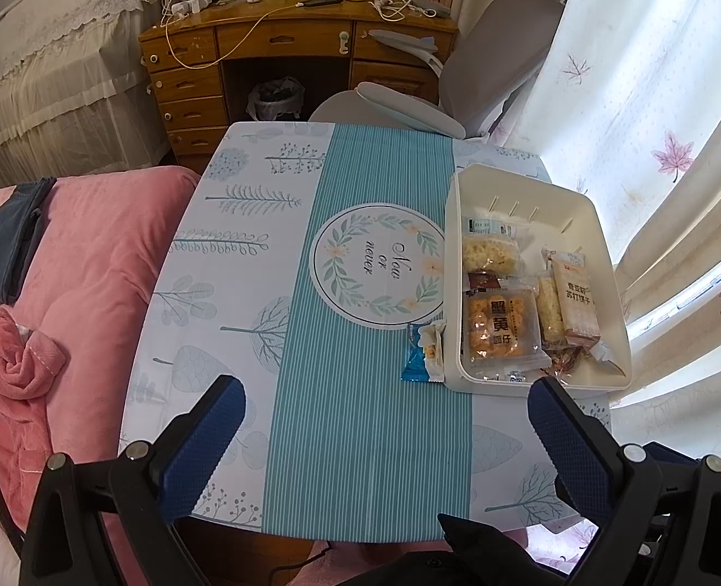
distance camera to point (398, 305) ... 17.2 in
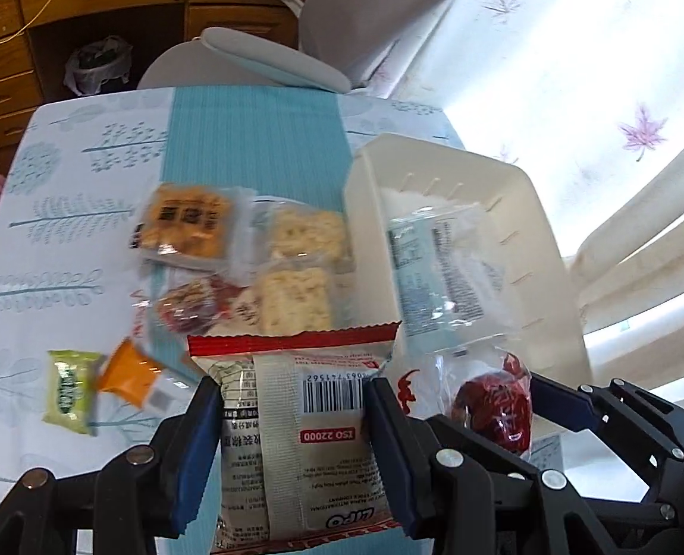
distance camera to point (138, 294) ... 11.8 in
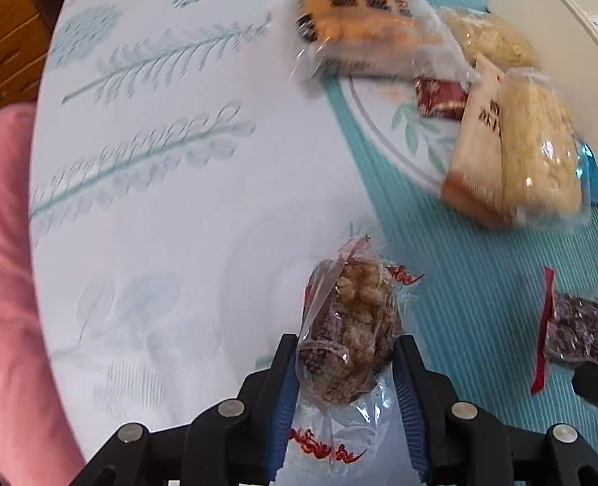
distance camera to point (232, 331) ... 6.4 in
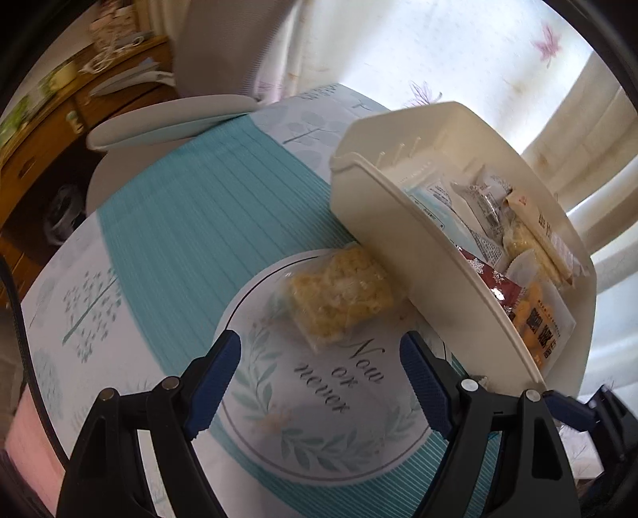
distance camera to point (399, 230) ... 6.3 in
